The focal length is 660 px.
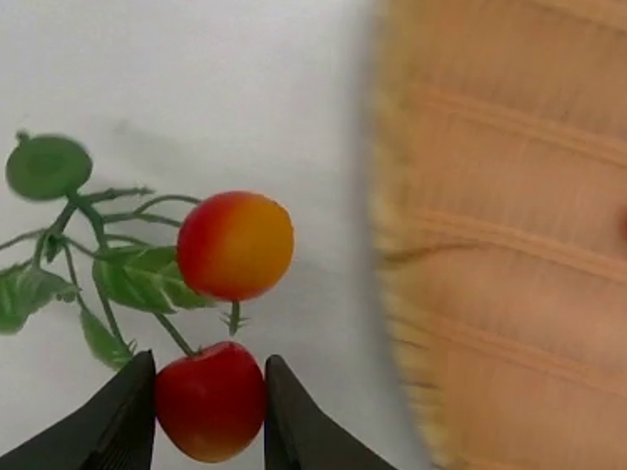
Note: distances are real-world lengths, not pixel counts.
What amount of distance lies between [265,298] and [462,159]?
9.1 cm

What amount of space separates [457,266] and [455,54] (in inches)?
2.91

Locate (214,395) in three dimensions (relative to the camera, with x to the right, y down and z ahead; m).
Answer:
(-0.020, 0.032, 0.129)

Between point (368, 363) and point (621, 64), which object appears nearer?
point (621, 64)

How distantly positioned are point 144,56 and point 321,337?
0.130 meters

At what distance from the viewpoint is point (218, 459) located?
0.136 m

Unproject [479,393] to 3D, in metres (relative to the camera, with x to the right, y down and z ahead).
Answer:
(0.063, 0.061, 0.253)

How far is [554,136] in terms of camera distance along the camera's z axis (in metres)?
0.240

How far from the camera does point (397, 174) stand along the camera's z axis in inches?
9.43

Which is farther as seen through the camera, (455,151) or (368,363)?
(368,363)

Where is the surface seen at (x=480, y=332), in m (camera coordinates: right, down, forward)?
(0.062, 0.037, 0.252)

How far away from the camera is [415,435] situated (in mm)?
273

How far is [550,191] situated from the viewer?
243 mm

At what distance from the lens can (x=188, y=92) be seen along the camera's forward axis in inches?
9.89

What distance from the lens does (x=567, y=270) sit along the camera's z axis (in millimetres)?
248

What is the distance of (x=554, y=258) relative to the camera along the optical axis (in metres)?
0.248

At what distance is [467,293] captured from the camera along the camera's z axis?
0.819ft

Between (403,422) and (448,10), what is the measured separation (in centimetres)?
15.8

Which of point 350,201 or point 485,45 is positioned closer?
point 485,45

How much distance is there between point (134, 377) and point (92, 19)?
6.76 inches

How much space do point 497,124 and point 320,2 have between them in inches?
2.99
